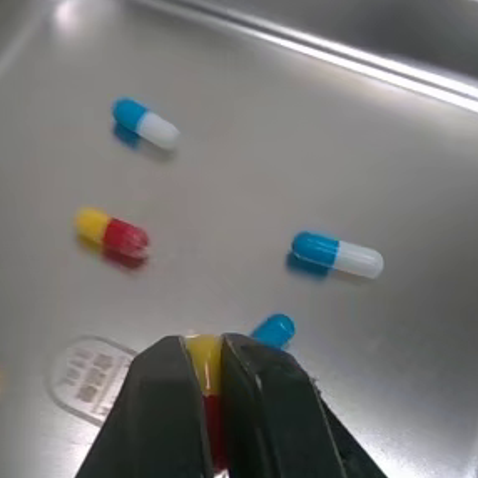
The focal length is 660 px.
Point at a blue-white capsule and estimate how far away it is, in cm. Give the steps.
Position in the image: (331, 253)
Edges: (293, 243), (382, 269)
Apparent size = √((382 - 293)² + (269 - 243)²) = 93 px
Real size ≈ 2.4 cm
Distance = focal length · real size / apparent size = 660 · 2.4 / 93 = 17.0 cm
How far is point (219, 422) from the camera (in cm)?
9.4
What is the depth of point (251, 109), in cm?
19.4
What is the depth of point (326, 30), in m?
0.20
